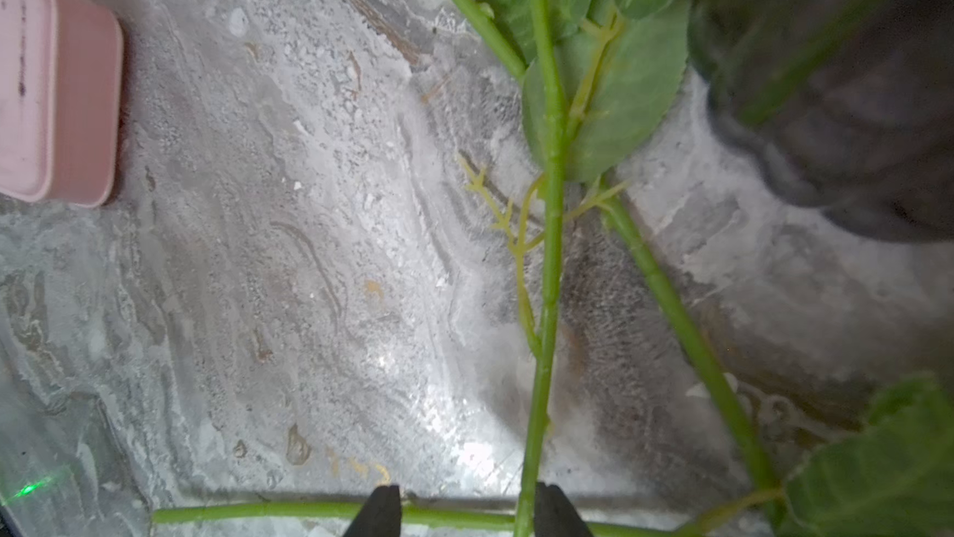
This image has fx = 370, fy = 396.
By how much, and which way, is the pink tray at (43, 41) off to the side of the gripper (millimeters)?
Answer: 178mm left, more or less.
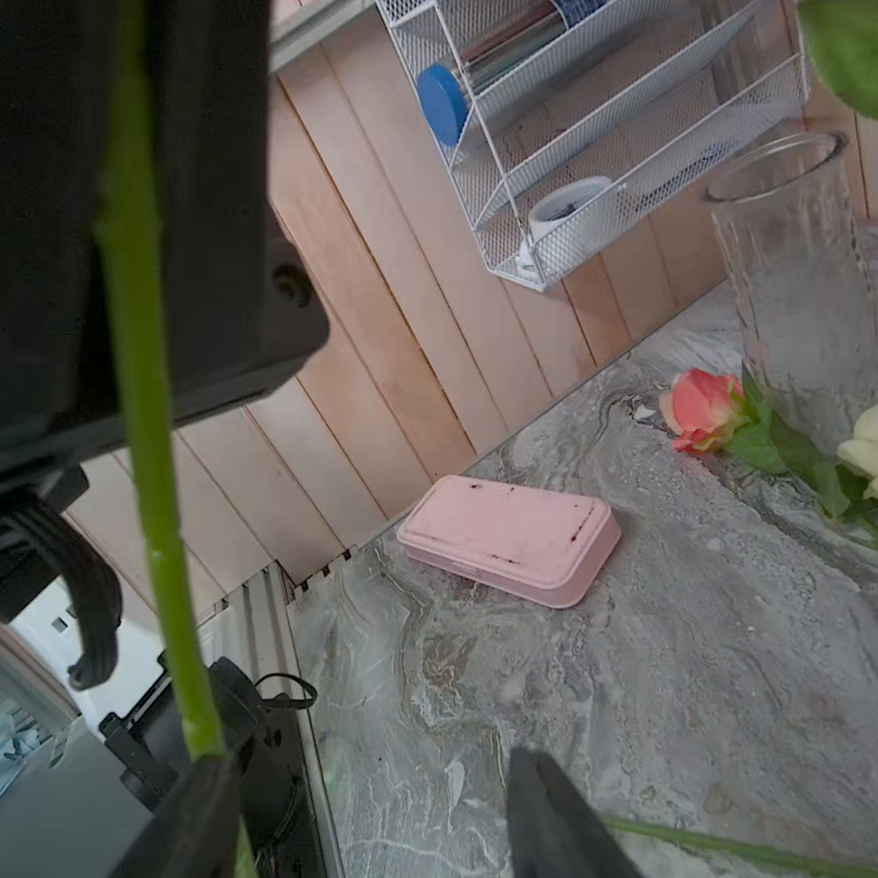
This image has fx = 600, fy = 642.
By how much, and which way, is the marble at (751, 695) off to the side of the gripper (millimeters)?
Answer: 211mm right, more or less.
